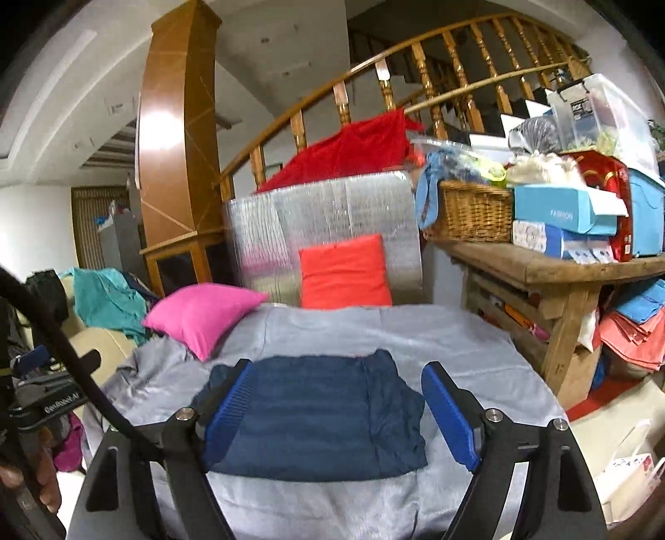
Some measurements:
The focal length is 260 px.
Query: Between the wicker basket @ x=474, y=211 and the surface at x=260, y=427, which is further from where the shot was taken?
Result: wicker basket @ x=474, y=211
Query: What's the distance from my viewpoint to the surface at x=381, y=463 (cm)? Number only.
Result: 31.2
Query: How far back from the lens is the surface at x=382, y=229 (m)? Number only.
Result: 1.196
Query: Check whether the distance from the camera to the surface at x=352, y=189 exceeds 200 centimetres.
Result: no
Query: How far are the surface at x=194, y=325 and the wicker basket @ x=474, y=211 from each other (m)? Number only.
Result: 0.997
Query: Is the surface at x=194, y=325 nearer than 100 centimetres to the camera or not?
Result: yes
